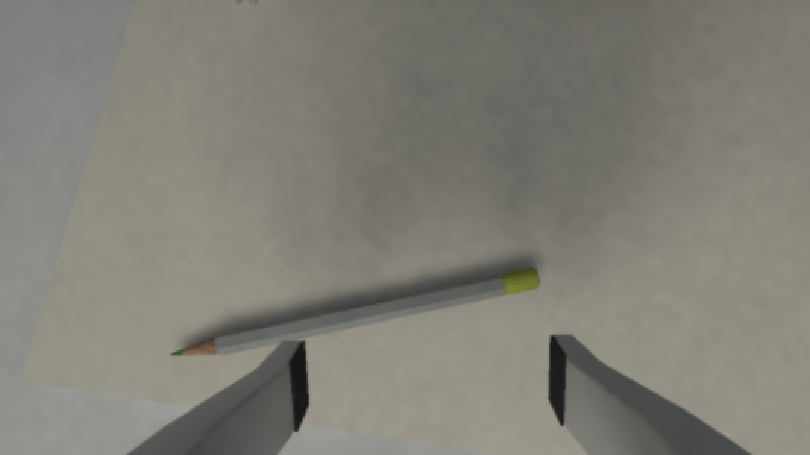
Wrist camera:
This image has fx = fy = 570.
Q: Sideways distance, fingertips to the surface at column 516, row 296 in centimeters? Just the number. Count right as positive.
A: +3.4
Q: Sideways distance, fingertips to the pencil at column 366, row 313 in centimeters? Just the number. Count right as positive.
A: -2.2
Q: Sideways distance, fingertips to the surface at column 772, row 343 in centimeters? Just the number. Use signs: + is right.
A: +12.9
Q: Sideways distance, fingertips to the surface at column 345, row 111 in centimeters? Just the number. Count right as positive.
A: -3.3
